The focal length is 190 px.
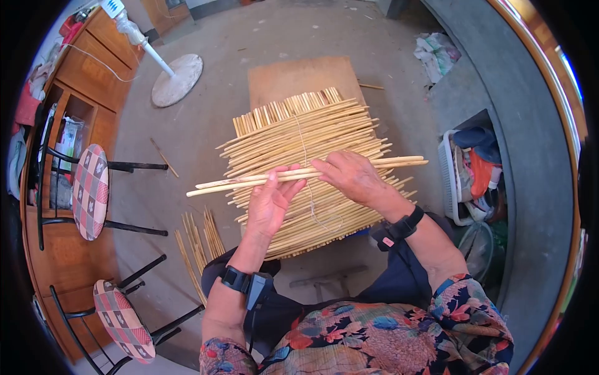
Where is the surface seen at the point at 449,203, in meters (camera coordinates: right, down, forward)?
(0.651, 0.075, 0.650)

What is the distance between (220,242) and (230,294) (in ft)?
1.810

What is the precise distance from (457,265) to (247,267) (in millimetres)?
368

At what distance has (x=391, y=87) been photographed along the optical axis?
81.0 centimetres

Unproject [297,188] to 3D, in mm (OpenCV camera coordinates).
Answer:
(-4, 5, 353)

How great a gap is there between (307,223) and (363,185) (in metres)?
0.279

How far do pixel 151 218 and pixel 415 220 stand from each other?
44.87 inches

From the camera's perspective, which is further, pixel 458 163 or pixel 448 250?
pixel 458 163

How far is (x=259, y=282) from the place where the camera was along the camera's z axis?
276 millimetres

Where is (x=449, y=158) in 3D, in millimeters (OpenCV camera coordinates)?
(636, -114, 630)

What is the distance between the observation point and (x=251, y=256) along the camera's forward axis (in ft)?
1.017

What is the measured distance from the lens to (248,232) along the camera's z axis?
319mm

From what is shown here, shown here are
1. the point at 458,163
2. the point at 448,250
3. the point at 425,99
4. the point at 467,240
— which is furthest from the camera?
the point at 425,99

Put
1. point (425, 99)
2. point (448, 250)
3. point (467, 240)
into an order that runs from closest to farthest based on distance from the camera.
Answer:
1. point (448, 250)
2. point (467, 240)
3. point (425, 99)

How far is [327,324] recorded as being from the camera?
0.848 feet

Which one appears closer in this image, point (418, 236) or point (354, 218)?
point (418, 236)

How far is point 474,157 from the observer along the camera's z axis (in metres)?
0.548

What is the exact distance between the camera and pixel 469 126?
1.803ft

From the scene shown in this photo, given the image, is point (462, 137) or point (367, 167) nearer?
point (367, 167)

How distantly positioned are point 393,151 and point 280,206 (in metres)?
0.663

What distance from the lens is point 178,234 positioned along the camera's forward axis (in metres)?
0.772

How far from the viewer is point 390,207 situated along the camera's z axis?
12.13 inches

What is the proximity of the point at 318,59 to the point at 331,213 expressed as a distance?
603 mm
